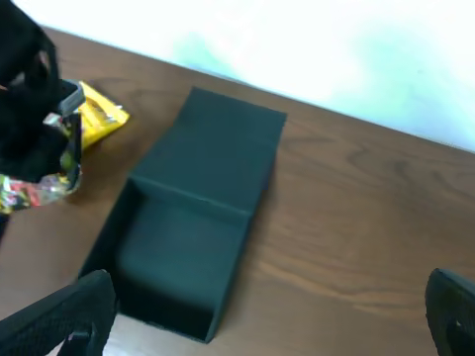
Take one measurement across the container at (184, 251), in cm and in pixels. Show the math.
Actual size: about 42.8 cm
Edge pixels: (142, 320), (222, 95)
Size in the image = sqrt((222 - 142)^2 + (320 - 95)^2) = 239 px
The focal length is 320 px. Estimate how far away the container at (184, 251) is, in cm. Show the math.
Distance from the camera = focal length * actual size / size in the image = 320 * 42.8 / 239 = 57.3 cm
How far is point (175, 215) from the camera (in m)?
0.549
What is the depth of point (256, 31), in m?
0.563
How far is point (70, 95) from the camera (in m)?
0.380
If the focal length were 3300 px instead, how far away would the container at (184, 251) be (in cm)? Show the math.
Distance from the camera = focal length * actual size / size in the image = 3300 * 42.8 / 239 = 591.0 cm
